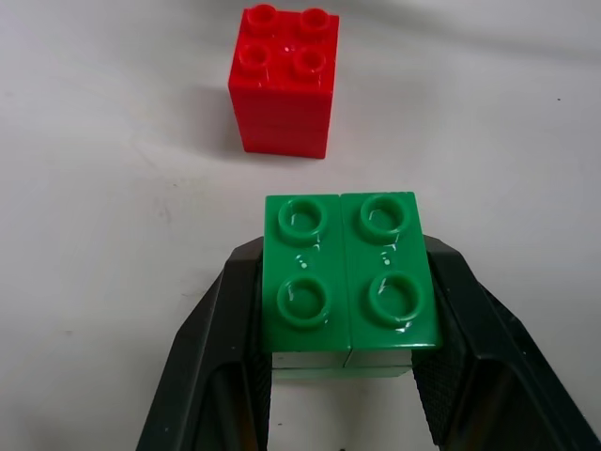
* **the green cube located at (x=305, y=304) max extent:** 36 mm
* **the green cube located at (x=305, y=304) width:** 16 mm
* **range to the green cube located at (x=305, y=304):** 71 mm
